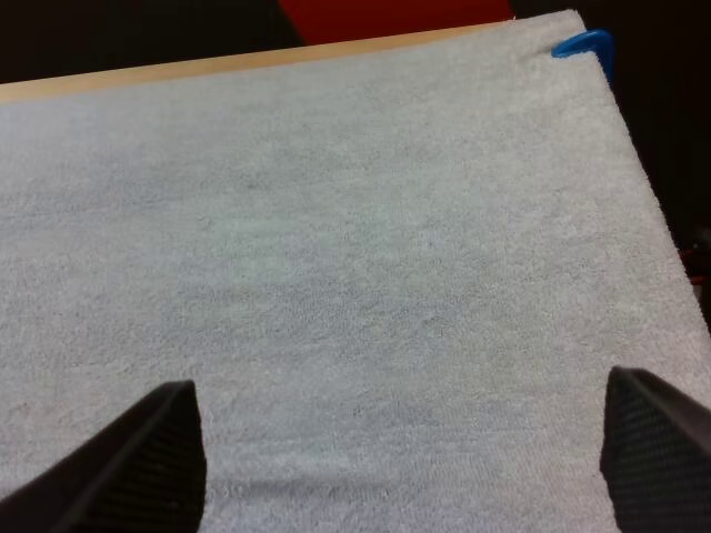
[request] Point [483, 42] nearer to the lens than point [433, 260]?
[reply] Nope.
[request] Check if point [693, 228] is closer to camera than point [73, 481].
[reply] Nope.
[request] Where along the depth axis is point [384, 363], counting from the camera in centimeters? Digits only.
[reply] 39.5
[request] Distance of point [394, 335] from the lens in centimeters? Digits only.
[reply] 40.8
